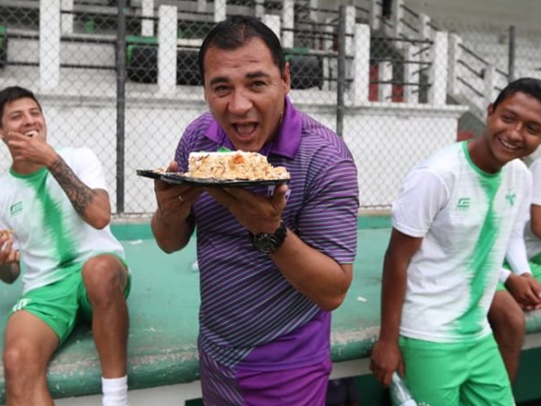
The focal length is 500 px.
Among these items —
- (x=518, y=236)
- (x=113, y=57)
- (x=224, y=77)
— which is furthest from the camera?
(x=113, y=57)

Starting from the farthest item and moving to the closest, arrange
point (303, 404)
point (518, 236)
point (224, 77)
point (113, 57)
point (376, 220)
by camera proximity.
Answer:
point (113, 57)
point (376, 220)
point (518, 236)
point (303, 404)
point (224, 77)

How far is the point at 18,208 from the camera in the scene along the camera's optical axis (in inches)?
81.4

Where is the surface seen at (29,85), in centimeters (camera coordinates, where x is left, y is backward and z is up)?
(340, -684, 166)

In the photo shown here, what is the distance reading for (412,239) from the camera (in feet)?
6.24

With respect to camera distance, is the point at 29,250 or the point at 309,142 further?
the point at 29,250

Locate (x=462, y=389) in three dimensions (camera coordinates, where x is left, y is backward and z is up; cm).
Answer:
(-73, -201, -70)

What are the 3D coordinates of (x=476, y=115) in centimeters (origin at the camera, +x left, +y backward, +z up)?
(-409, -1007, 178)

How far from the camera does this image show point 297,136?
1331 millimetres

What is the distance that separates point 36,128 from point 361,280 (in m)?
2.06

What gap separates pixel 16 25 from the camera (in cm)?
913

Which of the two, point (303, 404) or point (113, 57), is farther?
point (113, 57)

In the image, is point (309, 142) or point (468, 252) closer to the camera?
point (309, 142)

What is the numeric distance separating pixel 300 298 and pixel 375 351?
72cm

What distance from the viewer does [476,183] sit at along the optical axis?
75.7 inches

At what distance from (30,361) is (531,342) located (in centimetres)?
242

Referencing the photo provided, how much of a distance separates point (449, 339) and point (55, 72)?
20.6 ft

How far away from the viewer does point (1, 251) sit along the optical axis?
1.94 metres

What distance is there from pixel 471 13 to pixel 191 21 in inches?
390

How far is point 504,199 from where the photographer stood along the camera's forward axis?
198cm

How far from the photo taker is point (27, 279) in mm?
2090

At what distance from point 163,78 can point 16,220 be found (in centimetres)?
533

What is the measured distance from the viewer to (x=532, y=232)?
292 centimetres
